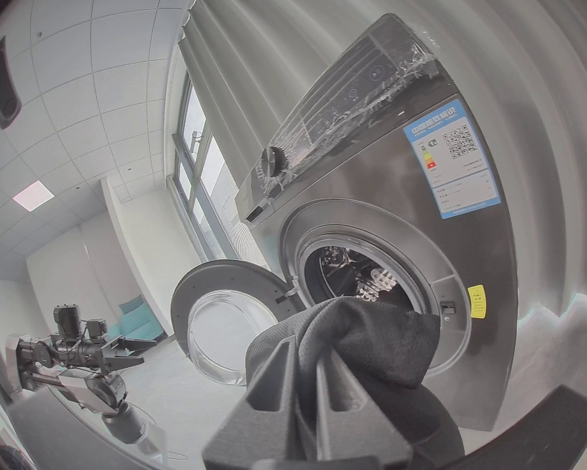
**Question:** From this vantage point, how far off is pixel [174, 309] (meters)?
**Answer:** 0.507 meters

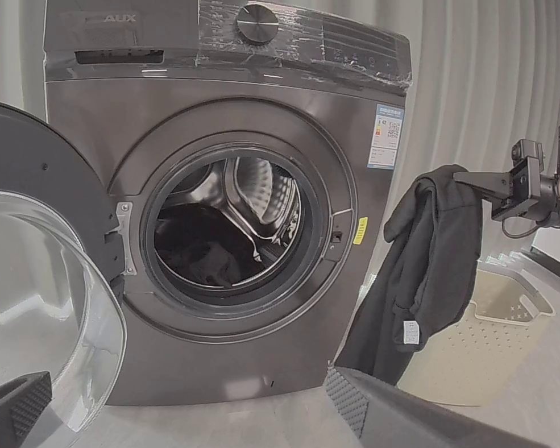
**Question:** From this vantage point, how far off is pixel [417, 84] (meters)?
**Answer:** 1.003 meters

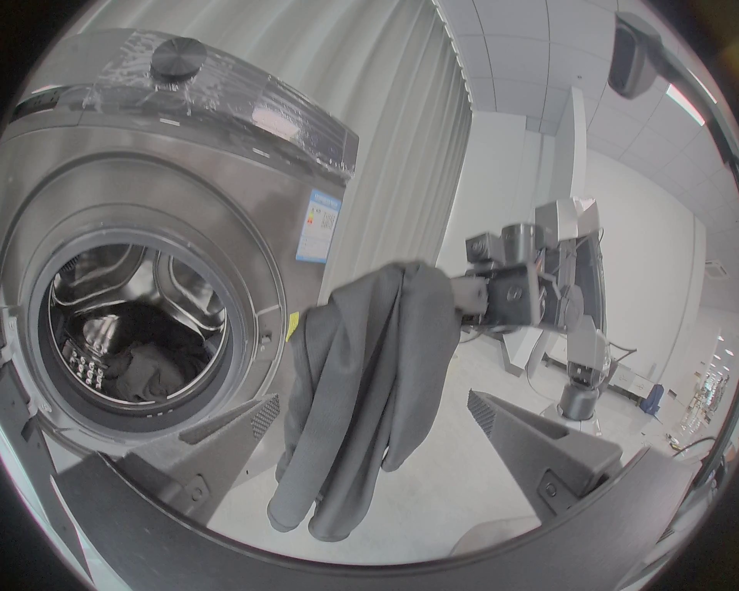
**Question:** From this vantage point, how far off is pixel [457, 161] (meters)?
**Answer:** 1.871 meters

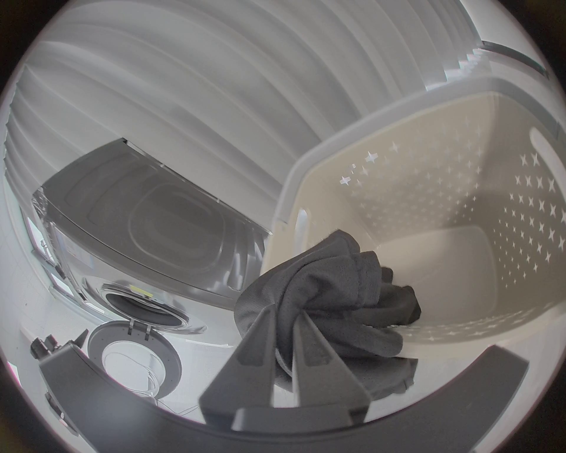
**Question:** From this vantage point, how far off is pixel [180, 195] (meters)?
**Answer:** 0.429 meters

